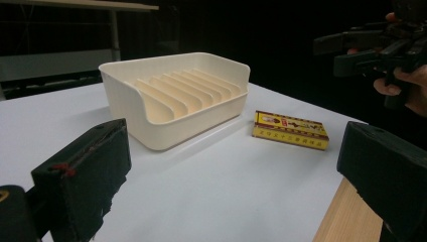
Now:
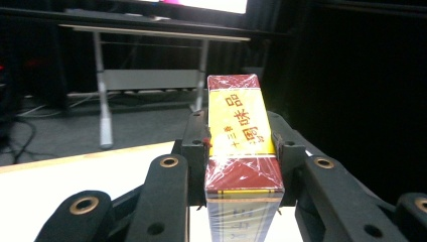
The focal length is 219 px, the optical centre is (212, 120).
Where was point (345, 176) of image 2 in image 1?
on the gripper
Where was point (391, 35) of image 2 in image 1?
out of view
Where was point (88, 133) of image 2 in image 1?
out of view
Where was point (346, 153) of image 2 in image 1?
hidden
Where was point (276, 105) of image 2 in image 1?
hidden
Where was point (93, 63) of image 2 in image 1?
out of view
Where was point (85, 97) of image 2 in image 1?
out of view
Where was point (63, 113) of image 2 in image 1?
out of view
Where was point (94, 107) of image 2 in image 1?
out of view
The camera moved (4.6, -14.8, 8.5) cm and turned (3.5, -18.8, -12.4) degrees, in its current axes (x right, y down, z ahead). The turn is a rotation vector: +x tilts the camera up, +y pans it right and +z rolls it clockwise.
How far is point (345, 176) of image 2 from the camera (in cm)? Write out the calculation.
Match in image 1: it moves with the camera, so can't triangulate
Estimated depth ~ 6.1 cm
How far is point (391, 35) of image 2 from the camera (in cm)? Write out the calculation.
Match in image 1: out of view, so can't triangulate
Estimated depth ~ 92.6 cm
